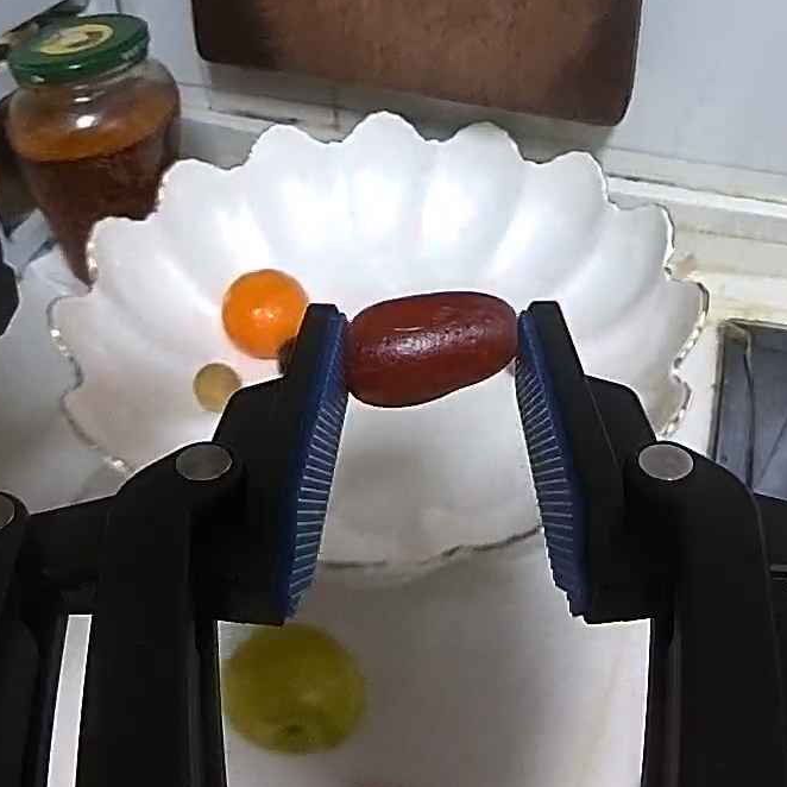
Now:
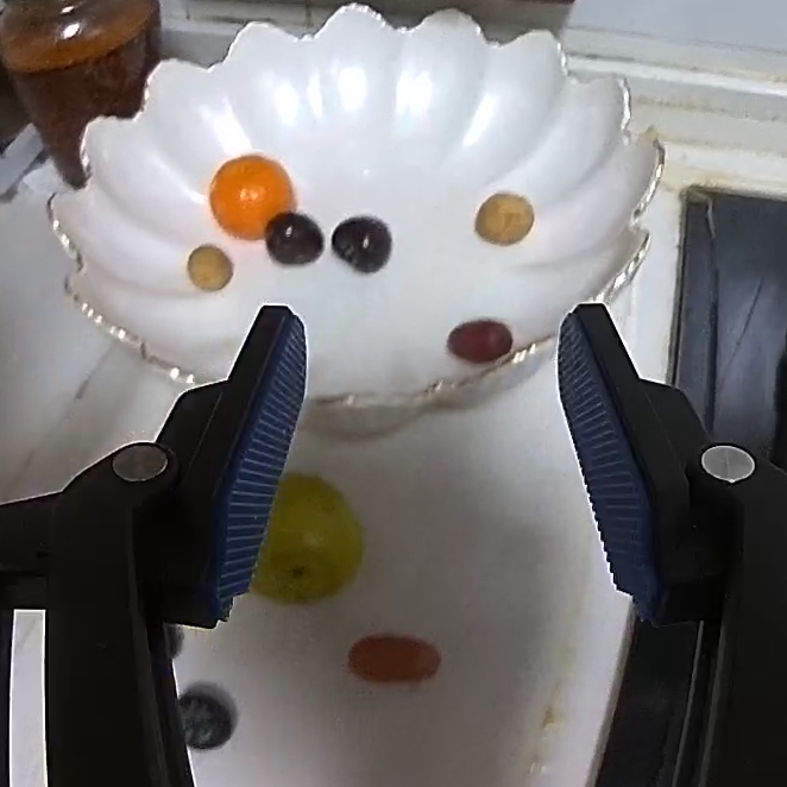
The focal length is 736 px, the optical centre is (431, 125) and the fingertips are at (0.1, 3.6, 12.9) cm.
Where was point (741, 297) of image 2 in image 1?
[778, 442]
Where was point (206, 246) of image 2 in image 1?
[216, 364]
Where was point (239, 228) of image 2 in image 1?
[252, 347]
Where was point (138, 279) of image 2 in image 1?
[141, 396]
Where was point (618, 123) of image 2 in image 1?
[660, 257]
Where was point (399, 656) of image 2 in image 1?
out of view
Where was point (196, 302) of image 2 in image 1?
[202, 423]
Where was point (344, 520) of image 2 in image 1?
[347, 678]
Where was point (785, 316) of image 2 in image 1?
out of view
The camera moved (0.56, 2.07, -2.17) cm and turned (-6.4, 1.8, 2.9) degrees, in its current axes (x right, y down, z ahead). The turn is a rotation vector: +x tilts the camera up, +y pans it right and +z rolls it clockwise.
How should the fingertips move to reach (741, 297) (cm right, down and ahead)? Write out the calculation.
Match in image 1: (778, 442)
Lens distortion: too large to triangulate
Depth: about 32.8 cm
Right of the camera: about 15.1 cm
Down from the camera: about 8.4 cm
Offset = (right, down, depth) - fingertips = (15.1, 8.4, 32.8) - (0.1, 3.6, 12.9) = (15.0, 4.8, 19.9) cm
Between the fingers? no
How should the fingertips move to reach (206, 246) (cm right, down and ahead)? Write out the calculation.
Match in image 1: (216, 364)
Lens distortion: too large to triangulate
Depth: about 34.1 cm
Right of the camera: about -10.9 cm
Down from the camera: about 5.9 cm
Offset = (right, down, depth) - fingertips = (-10.9, 5.9, 34.1) - (0.1, 3.6, 12.9) = (-11.0, 2.3, 21.2) cm
Between the fingers? no
